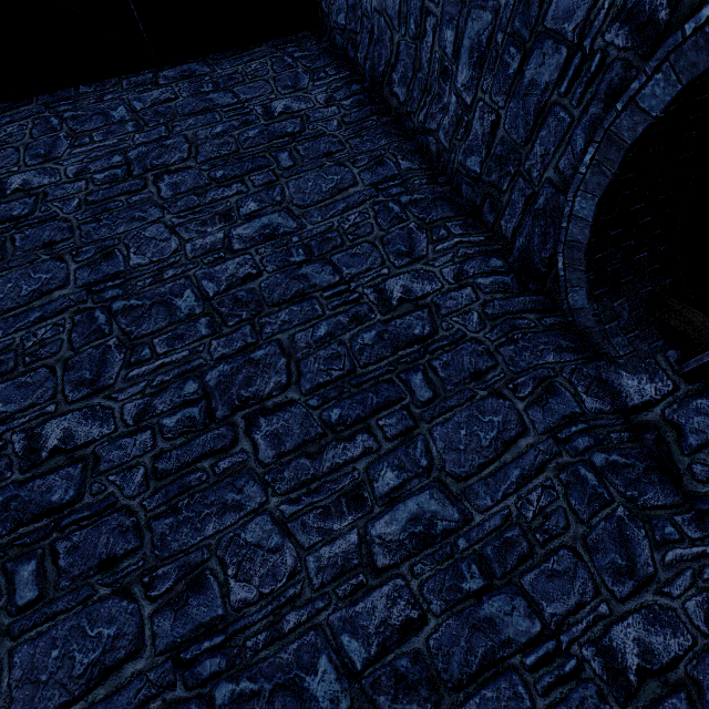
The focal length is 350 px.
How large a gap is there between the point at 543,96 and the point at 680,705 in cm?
473

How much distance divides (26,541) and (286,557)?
2060mm

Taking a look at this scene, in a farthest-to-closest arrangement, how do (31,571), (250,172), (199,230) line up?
(250,172)
(199,230)
(31,571)

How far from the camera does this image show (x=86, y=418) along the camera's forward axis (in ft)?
10.5

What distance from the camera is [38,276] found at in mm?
3844

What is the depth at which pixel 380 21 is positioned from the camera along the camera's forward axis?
4629 millimetres

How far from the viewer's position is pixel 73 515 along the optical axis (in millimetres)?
2879

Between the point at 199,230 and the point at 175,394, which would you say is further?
the point at 199,230

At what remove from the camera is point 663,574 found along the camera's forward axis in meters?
2.80

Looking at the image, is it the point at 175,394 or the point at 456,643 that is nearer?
the point at 456,643

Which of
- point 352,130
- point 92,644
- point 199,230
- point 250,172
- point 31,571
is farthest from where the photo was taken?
point 352,130

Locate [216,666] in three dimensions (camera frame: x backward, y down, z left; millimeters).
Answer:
(-2500, 2199, 973)

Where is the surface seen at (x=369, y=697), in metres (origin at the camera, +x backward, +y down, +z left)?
(-2.45, 2.37, -0.10)

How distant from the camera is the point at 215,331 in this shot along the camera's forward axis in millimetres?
3605

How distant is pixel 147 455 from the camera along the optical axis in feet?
10.1

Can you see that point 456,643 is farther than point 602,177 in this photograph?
No

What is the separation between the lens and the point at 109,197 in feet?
14.3

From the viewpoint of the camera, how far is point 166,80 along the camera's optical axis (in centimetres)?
537

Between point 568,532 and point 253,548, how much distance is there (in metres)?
2.56

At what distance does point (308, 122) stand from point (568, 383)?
4758mm

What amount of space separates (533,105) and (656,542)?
3.86 meters

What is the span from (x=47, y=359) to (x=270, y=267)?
235cm

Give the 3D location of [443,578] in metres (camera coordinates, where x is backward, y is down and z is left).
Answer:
(-2.75, 1.74, -0.69)
